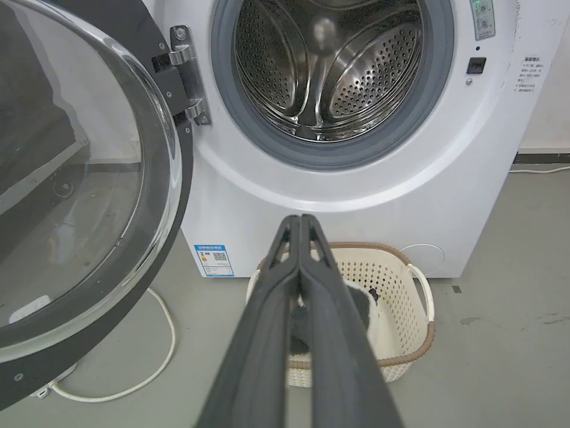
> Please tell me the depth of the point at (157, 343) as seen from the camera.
~63.5 centimetres
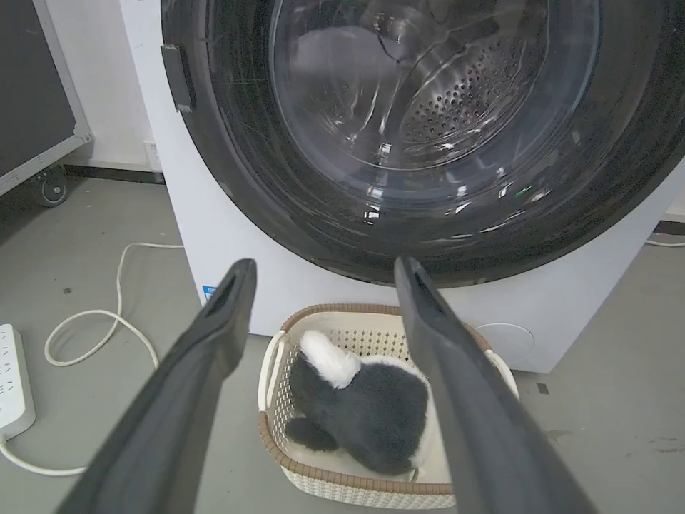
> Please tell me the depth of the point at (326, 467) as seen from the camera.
~47.8 centimetres
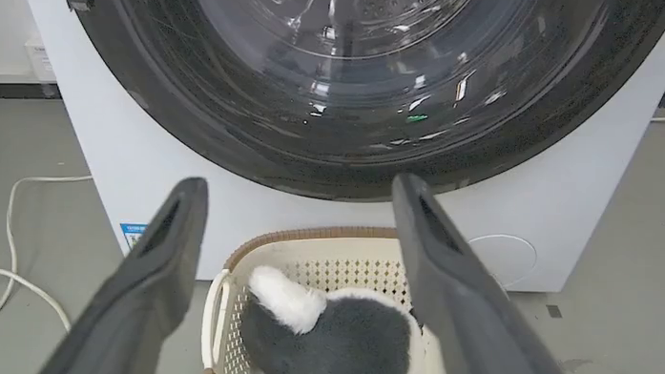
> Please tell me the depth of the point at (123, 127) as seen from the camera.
~49.3 centimetres
